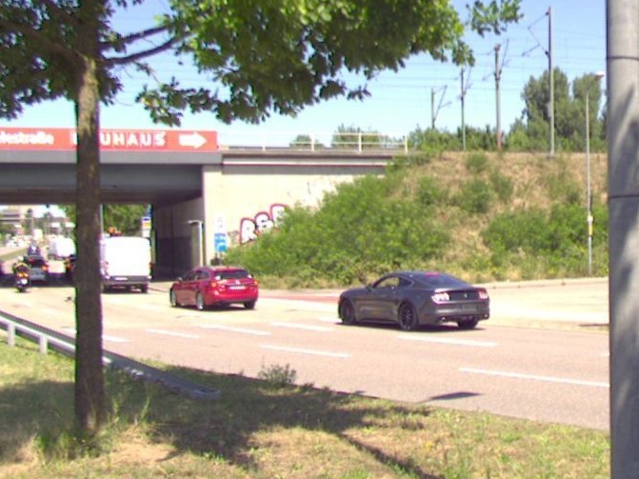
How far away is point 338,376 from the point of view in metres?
13.5

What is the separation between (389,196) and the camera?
161 feet

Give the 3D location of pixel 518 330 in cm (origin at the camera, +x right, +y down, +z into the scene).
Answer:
(470, 211, 2207)

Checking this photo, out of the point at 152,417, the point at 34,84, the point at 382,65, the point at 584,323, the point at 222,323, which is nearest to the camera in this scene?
the point at 382,65

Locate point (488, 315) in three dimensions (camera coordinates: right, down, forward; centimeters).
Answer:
(372, 163, 2074)

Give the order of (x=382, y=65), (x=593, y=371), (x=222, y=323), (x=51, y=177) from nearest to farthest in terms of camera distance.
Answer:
(x=382, y=65) < (x=593, y=371) < (x=222, y=323) < (x=51, y=177)

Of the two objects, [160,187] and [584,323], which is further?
[160,187]

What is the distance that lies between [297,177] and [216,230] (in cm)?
522

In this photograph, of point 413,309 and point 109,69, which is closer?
point 109,69

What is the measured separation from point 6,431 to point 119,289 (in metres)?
37.2

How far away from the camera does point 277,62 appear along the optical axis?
24.8ft

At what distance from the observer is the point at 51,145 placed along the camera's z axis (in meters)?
51.2

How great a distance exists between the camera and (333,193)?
2081 inches

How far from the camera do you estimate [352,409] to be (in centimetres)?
923

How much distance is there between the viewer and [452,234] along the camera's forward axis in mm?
45223

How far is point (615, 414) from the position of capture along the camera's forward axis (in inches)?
363

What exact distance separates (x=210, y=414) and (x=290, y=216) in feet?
133

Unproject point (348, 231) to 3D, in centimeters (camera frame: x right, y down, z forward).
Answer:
(147, -36, 4620)

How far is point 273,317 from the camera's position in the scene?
30213 millimetres

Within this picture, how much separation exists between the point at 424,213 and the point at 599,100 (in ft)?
136

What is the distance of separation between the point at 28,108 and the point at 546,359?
950 cm

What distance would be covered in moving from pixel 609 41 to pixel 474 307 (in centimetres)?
1711

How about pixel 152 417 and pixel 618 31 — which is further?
pixel 152 417
